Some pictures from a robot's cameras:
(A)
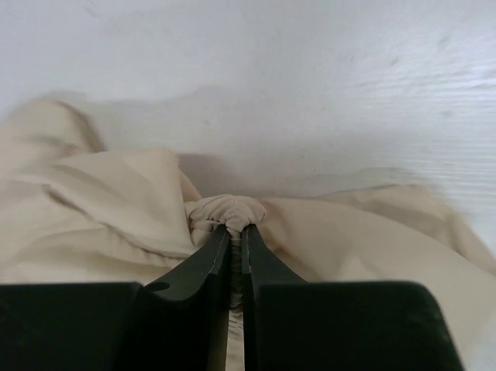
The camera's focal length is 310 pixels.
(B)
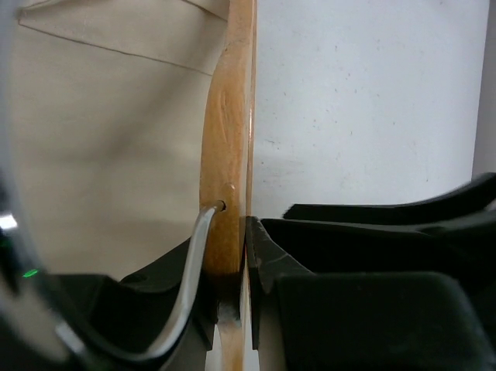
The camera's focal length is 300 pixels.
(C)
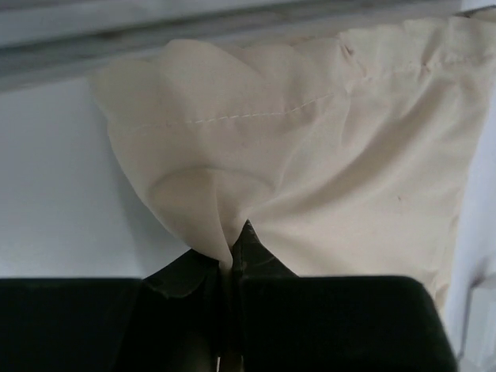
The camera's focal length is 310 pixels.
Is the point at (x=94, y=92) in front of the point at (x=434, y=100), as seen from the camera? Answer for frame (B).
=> yes
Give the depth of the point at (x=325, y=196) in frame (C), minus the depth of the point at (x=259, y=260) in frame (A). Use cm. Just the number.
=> 8.4
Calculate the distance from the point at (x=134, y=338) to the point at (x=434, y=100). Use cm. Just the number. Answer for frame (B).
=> 49.8
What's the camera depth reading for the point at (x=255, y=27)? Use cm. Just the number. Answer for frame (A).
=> 22.5
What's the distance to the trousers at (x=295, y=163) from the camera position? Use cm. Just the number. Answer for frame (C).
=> 15.7
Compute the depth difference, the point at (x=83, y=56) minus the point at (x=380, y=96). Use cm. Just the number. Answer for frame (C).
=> -7.0
